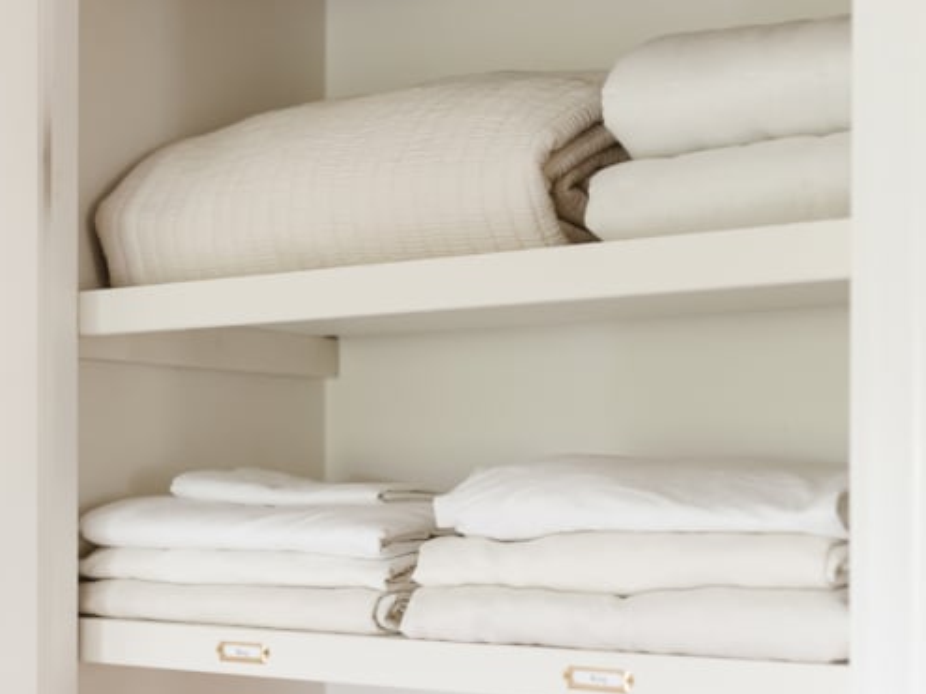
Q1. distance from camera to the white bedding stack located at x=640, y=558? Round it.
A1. Roughly 2.1 m.

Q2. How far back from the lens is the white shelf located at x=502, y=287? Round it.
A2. About 2.1 m.

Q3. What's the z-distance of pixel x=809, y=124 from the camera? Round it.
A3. That's 2.1 m.

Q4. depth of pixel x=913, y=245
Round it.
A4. I'd estimate 1.8 m.

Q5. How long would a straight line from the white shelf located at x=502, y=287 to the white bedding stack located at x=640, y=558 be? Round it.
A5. Somewhere around 0.3 m.

